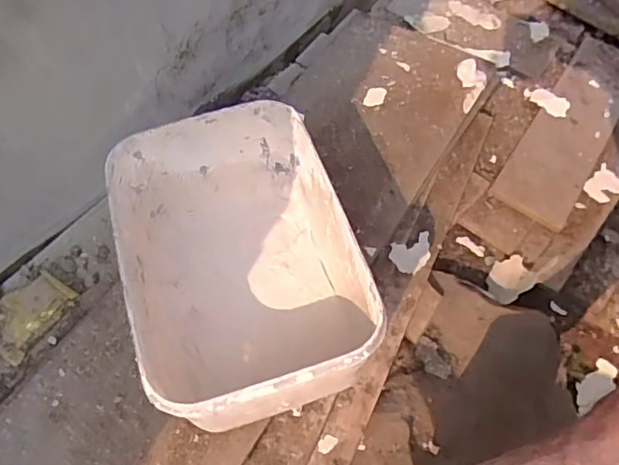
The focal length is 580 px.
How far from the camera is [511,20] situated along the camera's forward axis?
0.688 metres

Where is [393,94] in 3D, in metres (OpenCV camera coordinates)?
(0.076, -0.125, 0.527)

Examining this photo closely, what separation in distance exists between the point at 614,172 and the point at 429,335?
0.899ft

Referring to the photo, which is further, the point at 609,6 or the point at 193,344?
the point at 609,6

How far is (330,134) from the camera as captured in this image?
0.501 metres

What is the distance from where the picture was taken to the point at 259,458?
38.6cm

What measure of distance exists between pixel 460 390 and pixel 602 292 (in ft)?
0.639

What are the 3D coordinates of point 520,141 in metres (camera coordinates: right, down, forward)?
(0.213, -0.093, 0.589)

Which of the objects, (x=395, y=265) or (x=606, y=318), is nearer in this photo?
(x=395, y=265)

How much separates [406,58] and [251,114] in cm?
21.1

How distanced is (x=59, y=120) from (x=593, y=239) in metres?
0.472

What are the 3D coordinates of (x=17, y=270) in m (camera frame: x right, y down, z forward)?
(-0.231, 0.030, 0.460)

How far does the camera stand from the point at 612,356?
525mm

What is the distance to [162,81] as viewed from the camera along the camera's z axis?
1.607 feet

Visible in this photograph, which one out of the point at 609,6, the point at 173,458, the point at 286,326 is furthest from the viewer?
the point at 609,6

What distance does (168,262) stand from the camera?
0.427 metres

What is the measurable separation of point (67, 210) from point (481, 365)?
35.6 centimetres

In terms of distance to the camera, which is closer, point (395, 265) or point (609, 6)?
point (395, 265)

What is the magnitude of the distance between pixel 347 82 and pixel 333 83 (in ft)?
0.043

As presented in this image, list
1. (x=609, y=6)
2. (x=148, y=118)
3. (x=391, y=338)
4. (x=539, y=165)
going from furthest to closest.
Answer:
(x=609, y=6)
(x=539, y=165)
(x=148, y=118)
(x=391, y=338)

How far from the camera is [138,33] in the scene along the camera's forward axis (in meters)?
0.439

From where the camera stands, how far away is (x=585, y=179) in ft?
1.870

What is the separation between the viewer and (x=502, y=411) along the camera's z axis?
0.439m
